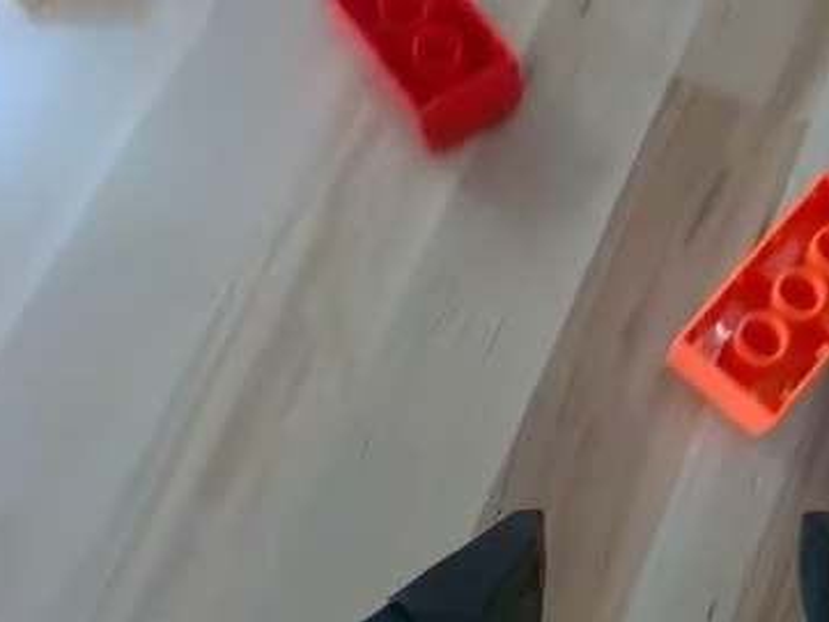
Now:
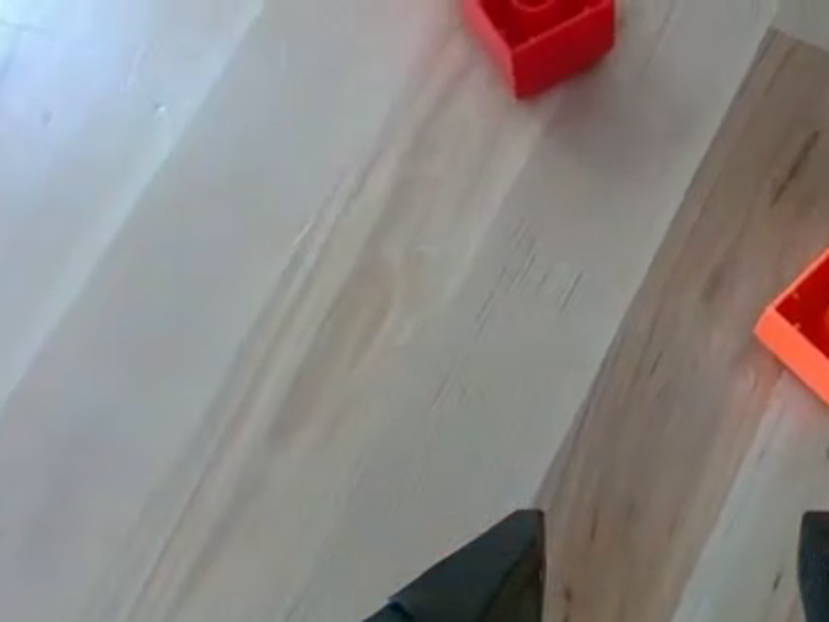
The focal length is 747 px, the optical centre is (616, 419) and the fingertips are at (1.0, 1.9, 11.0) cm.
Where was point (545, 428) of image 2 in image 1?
[475, 470]
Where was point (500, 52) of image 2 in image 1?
[409, 111]
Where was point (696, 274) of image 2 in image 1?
[615, 316]
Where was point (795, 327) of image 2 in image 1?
[705, 356]
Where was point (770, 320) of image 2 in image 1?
[681, 351]
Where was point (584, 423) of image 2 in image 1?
[514, 464]
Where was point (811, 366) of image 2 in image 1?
[725, 393]
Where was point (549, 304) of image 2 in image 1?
[473, 350]
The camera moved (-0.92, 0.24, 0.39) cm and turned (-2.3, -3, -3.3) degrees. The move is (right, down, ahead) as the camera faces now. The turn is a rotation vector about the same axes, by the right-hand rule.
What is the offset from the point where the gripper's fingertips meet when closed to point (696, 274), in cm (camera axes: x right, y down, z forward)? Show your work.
Match in image 1: (615, 316)
Lens distortion: small
Without the rotation = (615, 316) rotated by (2.3, 3, 3.3) degrees = (661, 286)
Disparity in x = 661 − 696 = -35 px
Pixels from centre = 661 − 616 = 45 px
Depth = (focal length × move right − pixels from centre × move ahead) / disparity = (747 × (-0.92) − 45 × 0.39) / (-35) = (-687.24 − 17.55) / (-35) = -704.79 / (-35) = 20.1 cm
Right of the camera = (x − centre x) × depth / focal length = (696 − 616) × 20.1 / 747 = 2.2 cm
Down from the camera = (y − centre y) × depth / focal length = (274 − 419) × 20.1 / 747 = -3.9 cm
From the fingertips = (right, down, depth) − fingertips = (2.2, -3.9, 20.1) − (1.0, 1.9, 11.0) = (1.2, -5.8, 9.1) cm
Would the fingertips close on that exact spot? no
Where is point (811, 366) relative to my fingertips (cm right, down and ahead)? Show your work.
Match in image 1: (725, 393)
Lens distortion: small
Without the rotation = (725, 393) rotated by (2.3, 3, 3.3) degrees = (768, 370)
Disparity in x = 768 − 811 = -43 px
Pixels from centre = 768 − 616 = 152 px
Depth = (focal length × move right − pixels from centre × move ahead) / disparity = (747 × (-0.92) − 152 × 0.39) / (-43) = (-687.24 − 59.28) / (-43) = -746.52 / (-43) = 17.4 cm
Right of the camera = (x − centre x) × depth / focal length = (811 − 616) × 17.4 / 747 = 4.5 cm
Down from the camera = (y − centre y) × depth / focal length = (366 − 419) × 17.4 / 747 = -1.2 cm
From the fingertips = (right, down, depth) − fingertips = (4.5, -1.2, 17.4) − (1.0, 1.9, 11.0) = (3.5, -3.1, 6.4) cm
Would the fingertips close on that exact spot? no
